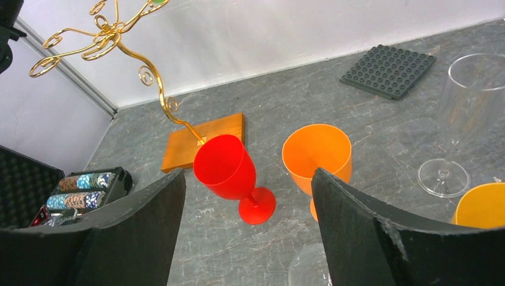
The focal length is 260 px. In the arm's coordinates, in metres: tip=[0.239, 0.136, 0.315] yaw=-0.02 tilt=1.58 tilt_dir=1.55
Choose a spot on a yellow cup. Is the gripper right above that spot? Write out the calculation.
Yellow cup: pixel (479, 213)
Going straight down, the gripper lands at: (329, 282)
Error right in the picture ≈ 0.165 m
Error up in the picture ≈ 0.022 m
Picture right, in the arm's axes = (cos(yaw), sin(yaw)) = (cos(-0.02), sin(-0.02)) = (1.000, -0.020)
Picture up, in the arm's axes = (-sin(yaw), cos(yaw)) = (0.020, 1.000)
Move = error right × picture right + error up × picture up = 0.165 × (1.000, -0.020) + 0.022 × (0.020, 1.000) = (0.165, 0.019) m
New position = tip + move = (0.239, 0.136) + (0.165, 0.019) = (0.404, 0.155) m
Length of the move = √(0.165² + 0.019²) = 0.166 m
Lined up (within 0.02 m)? 0.166 ≥ 0.02, so no
